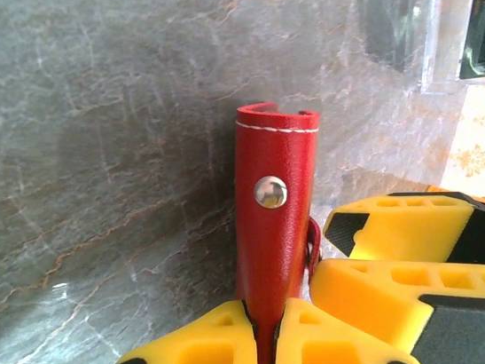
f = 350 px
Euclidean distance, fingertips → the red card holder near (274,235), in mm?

32

